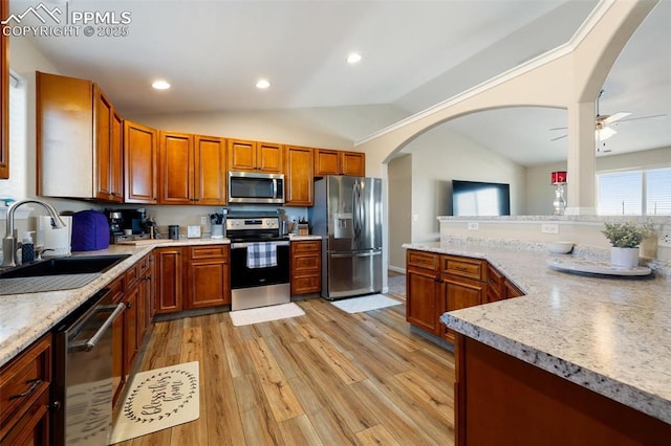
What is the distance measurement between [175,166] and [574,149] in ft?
12.9

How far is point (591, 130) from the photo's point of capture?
2.03 m

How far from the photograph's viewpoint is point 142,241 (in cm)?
325

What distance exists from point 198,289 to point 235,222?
0.94 meters

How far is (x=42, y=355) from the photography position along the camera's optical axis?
87cm

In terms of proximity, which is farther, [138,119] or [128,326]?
[138,119]

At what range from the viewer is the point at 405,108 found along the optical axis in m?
5.38

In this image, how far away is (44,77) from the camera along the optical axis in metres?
2.06

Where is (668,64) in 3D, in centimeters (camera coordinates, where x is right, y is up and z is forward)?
(386, 184, 329)

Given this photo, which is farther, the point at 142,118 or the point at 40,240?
the point at 142,118

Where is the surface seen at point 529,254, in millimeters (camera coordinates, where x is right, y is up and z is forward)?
(1466, -241, 2141)

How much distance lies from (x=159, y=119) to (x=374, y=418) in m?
4.16

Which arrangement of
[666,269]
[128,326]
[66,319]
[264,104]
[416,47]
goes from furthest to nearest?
[264,104] > [416,47] > [128,326] > [666,269] > [66,319]

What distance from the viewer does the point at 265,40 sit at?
2504 mm

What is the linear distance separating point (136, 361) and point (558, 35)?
5179mm

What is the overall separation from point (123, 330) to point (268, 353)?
112 centimetres

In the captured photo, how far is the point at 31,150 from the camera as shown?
2010 millimetres

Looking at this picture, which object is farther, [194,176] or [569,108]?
[194,176]

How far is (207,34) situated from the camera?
90.0 inches

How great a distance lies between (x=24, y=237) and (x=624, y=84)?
6.29 m

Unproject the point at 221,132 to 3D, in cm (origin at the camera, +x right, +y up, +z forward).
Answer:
(-161, 129, 403)

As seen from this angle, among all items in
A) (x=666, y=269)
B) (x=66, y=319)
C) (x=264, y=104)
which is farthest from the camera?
(x=264, y=104)

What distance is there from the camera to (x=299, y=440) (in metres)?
1.50
